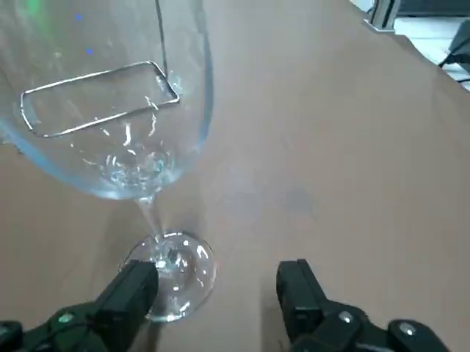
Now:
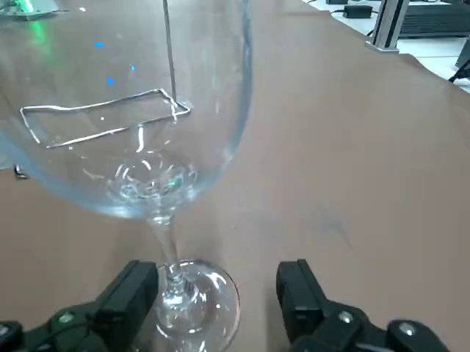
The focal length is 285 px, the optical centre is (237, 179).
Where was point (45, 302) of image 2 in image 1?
[49, 263]
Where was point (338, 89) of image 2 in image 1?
[328, 71]
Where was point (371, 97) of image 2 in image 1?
[358, 81]
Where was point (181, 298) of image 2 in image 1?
[165, 262]
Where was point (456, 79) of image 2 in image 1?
[445, 64]
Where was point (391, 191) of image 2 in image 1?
[362, 174]
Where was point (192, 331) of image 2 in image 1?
[175, 288]
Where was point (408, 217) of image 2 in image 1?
[373, 198]
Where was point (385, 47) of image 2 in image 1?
[382, 27]
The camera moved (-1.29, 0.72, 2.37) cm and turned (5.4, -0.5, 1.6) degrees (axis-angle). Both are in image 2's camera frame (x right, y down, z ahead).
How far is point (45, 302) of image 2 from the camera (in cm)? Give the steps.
Match in image 1: (49, 263)
Lens distortion: small
Without the rotation = (49, 263) rotated by (-5.4, 0.5, -1.6) degrees = (49, 298)
Parallax in x = 49 − 45 = 4 px, too small to triangulate
Depth ≈ 17.8 cm
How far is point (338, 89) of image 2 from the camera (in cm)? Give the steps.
Match in image 1: (328, 71)
Lens distortion: small
Without the rotation = (328, 71) rotated by (-5.4, 0.5, -1.6) degrees = (325, 98)
Parallax in x = 325 − 338 = -13 px
Pixels from centre = 325 − 237 = 88 px
Depth = (focal length × move right − pixels from centre × move ahead) ÷ parallax = (285 × (-1.29) − 88 × 2.37) ÷ (-13) = (-367.65 − 208.56) ÷ (-13) = -576.21 ÷ (-13) = 44.3 cm
